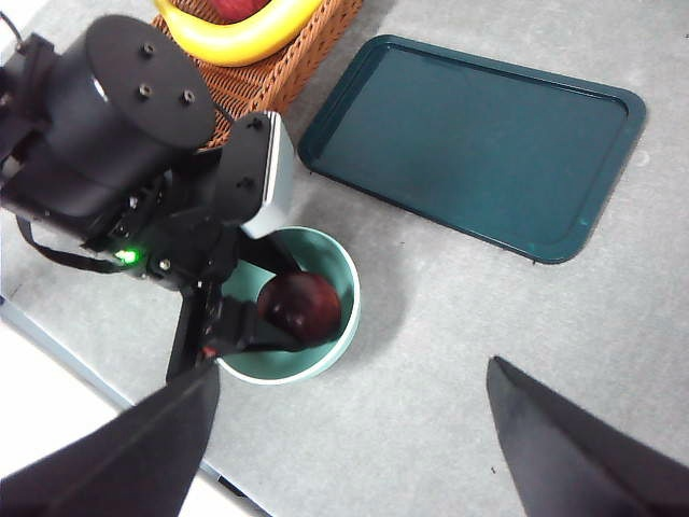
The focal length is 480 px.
Can you confirm the jaws are lined up with the bowl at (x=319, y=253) to within 40 millimeters? (yes/no)
Answer:
No.
My fingers vs the basket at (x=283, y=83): how far apart, left to right? Roughly is fine.
Answer:
Left by 62 millimeters.
sideways move needed to align with the dark teal tray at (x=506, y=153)? Roughly is fine.
Answer:
Right by 128 millimeters.
